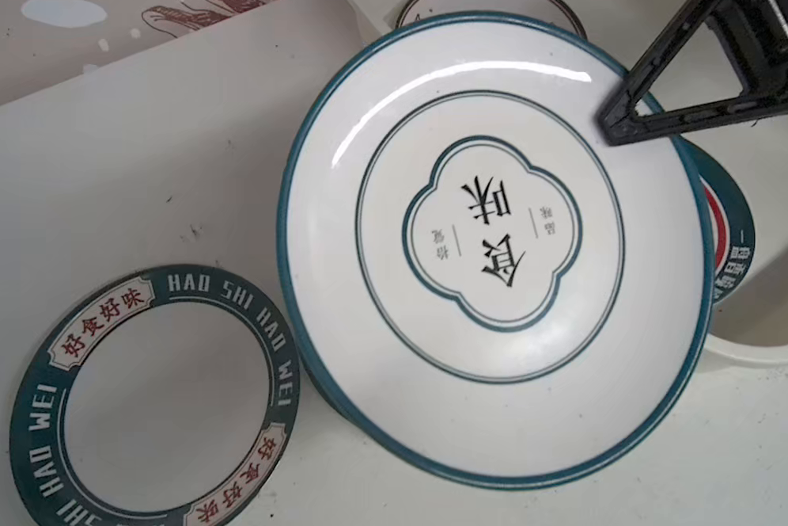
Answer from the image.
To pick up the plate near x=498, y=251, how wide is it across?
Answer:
Around 17.9 centimetres
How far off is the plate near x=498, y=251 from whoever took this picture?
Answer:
Around 22.1 centimetres
